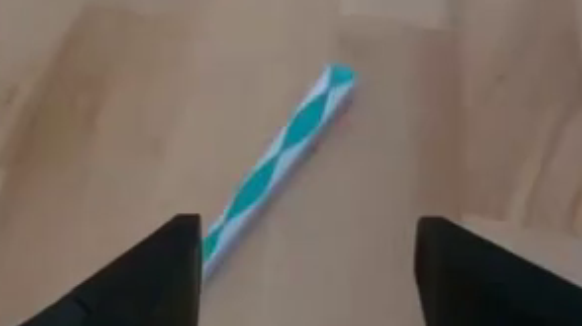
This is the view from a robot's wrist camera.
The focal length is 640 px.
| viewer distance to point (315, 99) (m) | 0.207 |
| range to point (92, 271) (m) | 0.175 |
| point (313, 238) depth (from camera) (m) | 0.187 |
